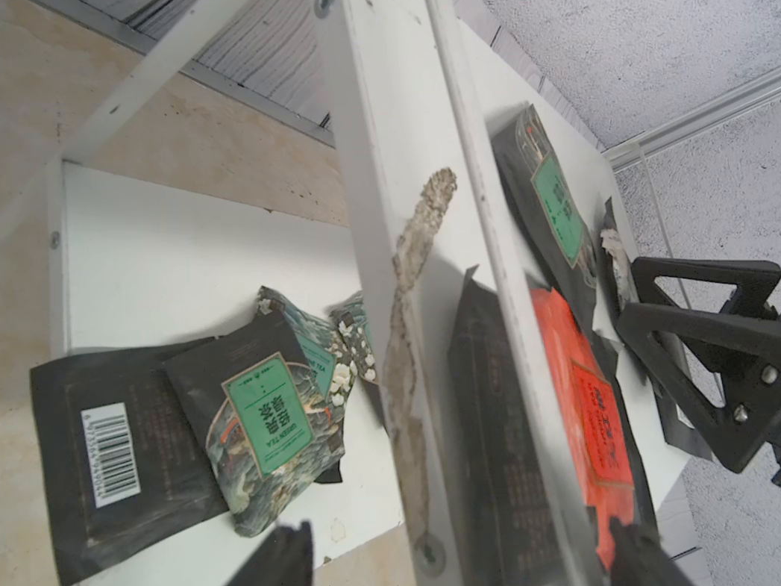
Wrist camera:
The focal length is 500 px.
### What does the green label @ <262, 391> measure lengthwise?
It comes to about 4.8 cm.

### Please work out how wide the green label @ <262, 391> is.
About 3.2 cm, judging by the image.

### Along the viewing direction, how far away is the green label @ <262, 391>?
Roughly 25.5 cm from the viewpoint.

